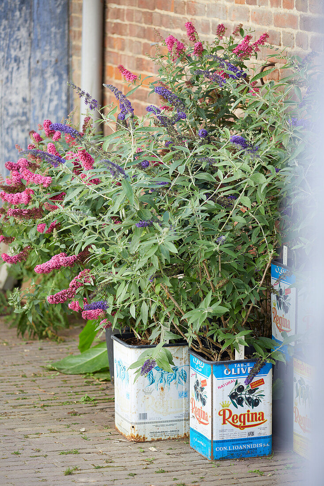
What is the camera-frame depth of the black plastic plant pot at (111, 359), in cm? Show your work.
Edges: (111, 327), (111, 383)
Physical size across the line of sight ≈ 30.2 cm
Apparent size = 383 - 327 = 56 px
Focal length ≈ 1270 px
Depth = focal length × physical size / apparent size = 1270 × 30.2 / 56 = 684.9 cm
